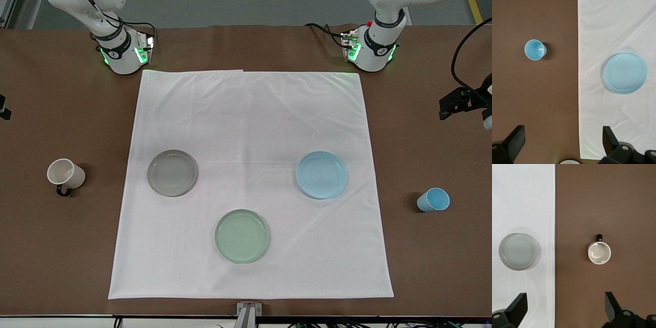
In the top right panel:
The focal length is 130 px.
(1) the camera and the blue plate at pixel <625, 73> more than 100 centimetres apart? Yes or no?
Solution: No
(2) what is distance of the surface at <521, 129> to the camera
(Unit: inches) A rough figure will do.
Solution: The depth is 6 inches.
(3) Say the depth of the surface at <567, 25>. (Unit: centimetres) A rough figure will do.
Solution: I'd say 56 centimetres.
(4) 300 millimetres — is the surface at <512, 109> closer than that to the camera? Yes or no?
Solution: No
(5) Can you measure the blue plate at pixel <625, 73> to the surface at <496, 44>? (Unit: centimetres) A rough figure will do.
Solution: Roughly 59 centimetres.
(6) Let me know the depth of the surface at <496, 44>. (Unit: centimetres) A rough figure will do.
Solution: Looks like 58 centimetres.
